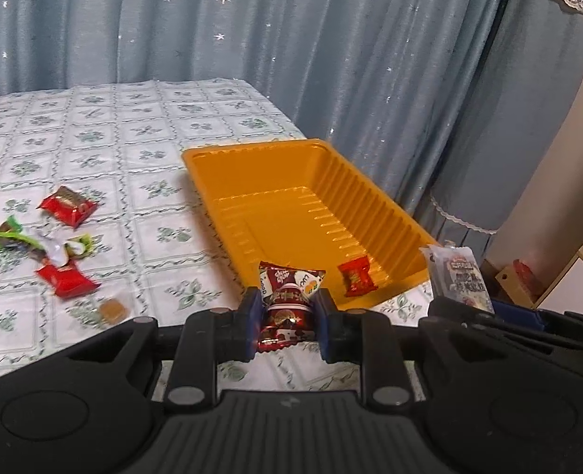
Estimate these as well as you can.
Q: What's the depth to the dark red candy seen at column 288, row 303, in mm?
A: The dark red candy seen at column 288, row 303 has a depth from the camera of 140 mm.
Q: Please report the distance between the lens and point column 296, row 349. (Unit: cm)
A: Point column 296, row 349 is at a depth of 30.8 cm.
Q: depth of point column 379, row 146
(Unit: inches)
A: In camera coordinates, point column 379, row 146 has a depth of 53.5 in.
